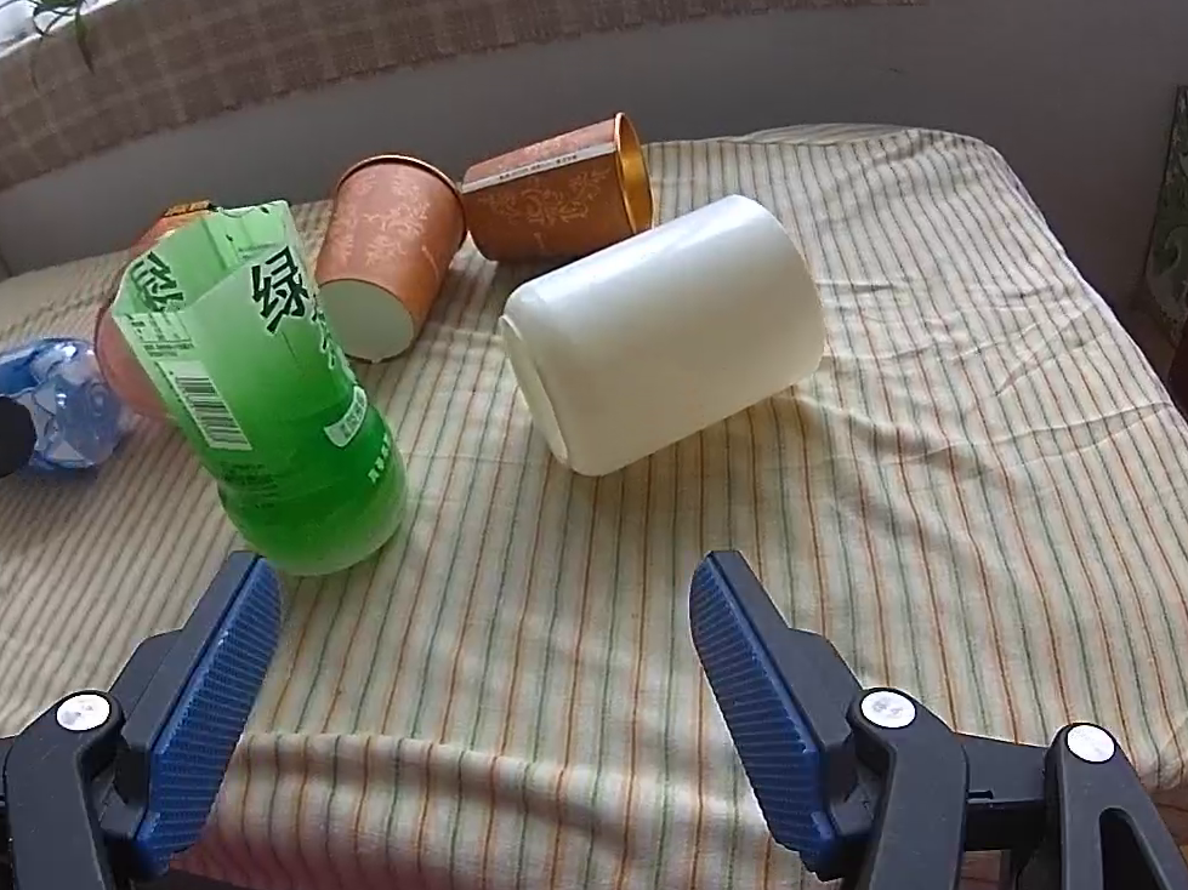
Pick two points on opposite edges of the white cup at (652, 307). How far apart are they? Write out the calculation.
True size ≈ 6.9 cm
Opposite edges: (620, 240), (710, 426)
Apparent size = √((710 − 620)² + (426 − 240)²) = 207 px
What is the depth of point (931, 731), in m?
0.07
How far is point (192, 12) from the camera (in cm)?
53.4
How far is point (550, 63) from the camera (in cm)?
53.4
